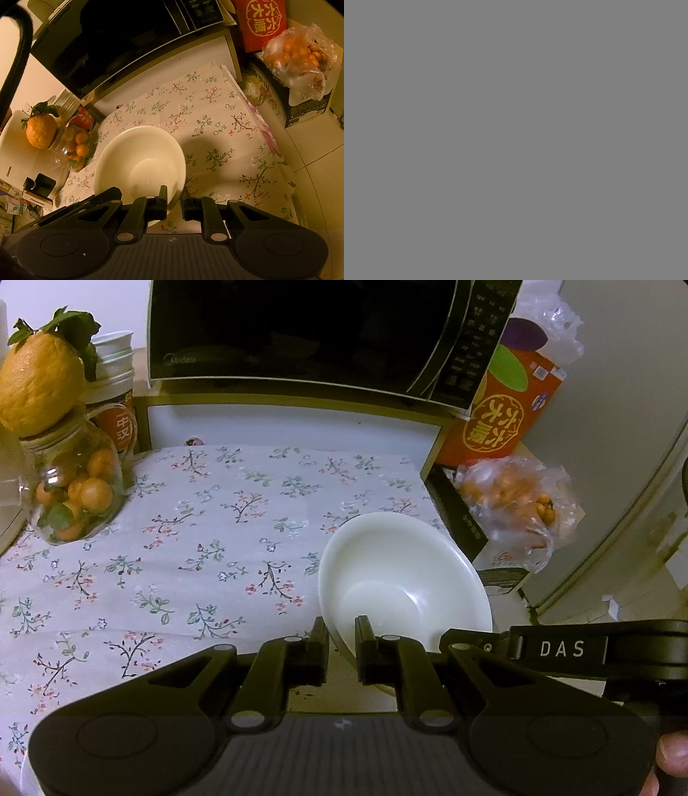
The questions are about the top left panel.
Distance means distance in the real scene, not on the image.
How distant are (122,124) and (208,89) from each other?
0.841 ft

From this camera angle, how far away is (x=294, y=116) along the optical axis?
470 millimetres

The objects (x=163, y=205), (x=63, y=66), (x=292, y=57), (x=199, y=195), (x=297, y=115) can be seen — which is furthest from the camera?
(x=297, y=115)

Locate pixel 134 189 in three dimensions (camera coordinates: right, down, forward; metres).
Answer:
(-0.048, 0.045, 0.187)

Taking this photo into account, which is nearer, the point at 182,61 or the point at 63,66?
the point at 63,66

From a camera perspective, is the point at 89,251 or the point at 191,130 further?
the point at 191,130

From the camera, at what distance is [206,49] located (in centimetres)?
37.9

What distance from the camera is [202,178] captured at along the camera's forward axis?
0.859ft

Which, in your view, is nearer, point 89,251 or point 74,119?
point 89,251

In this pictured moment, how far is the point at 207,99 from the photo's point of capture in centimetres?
34.5

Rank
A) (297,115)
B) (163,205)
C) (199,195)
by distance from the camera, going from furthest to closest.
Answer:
(297,115), (199,195), (163,205)

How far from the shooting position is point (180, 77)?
43.0 cm

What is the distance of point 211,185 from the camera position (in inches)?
9.83

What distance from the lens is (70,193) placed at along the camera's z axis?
1.345ft

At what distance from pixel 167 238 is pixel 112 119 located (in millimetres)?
481

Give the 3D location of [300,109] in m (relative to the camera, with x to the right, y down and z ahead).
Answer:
(0.468, -0.155, 0.436)

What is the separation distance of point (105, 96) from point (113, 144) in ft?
1.222

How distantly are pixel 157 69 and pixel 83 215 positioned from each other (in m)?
0.444

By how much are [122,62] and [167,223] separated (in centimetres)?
37.4

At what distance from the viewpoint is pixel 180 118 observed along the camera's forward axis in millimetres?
346

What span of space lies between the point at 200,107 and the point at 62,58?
376 mm

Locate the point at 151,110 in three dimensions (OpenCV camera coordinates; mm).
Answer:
(-60, -109, 414)

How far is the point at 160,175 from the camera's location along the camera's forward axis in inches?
7.18
